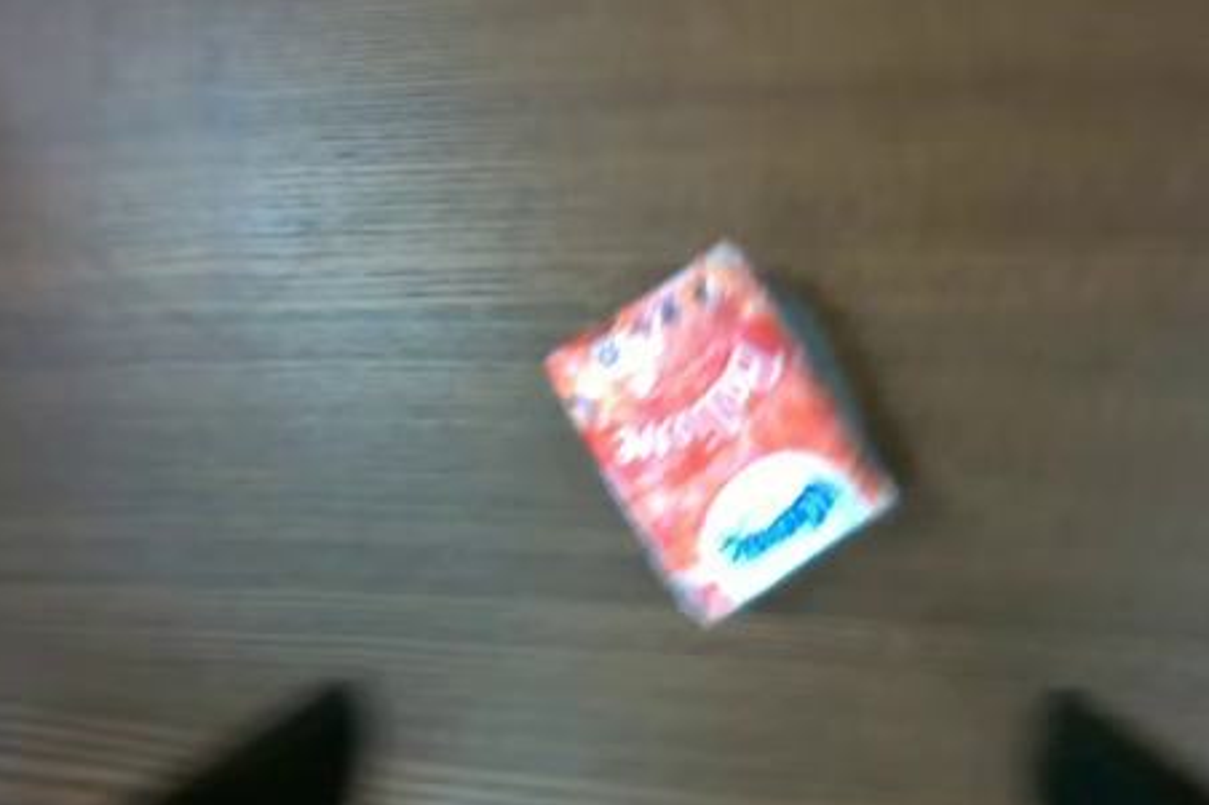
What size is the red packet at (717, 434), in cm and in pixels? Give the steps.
Actual size ≈ 7.1 cm
Edge pixels: (633, 304), (801, 565)
Apparent size = √((801 - 633)² + (565 - 304)²) = 310 px
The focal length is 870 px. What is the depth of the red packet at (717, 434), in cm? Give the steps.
Distance from the camera = focal length × actual size / apparent size = 870 × 7.1 / 310 = 19.9 cm
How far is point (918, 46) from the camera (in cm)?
22.5
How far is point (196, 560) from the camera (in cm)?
25.3
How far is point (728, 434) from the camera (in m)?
0.198
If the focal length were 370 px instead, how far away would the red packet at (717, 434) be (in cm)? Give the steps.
Distance from the camera = focal length × actual size / apparent size = 370 × 7.1 / 310 = 8.5 cm
